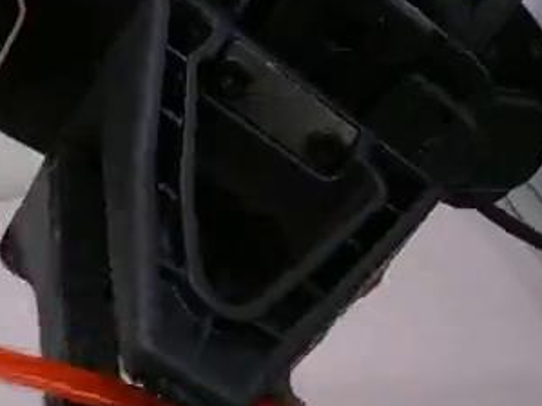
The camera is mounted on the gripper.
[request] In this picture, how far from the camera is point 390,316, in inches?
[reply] 25.5 in.
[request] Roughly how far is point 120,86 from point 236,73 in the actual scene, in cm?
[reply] 2.3 cm.
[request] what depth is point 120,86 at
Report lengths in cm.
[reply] 11.8 cm.
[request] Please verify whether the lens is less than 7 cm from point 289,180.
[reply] Nope.
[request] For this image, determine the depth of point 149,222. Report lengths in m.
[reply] 0.087 m.
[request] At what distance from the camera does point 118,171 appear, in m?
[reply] 0.100 m.
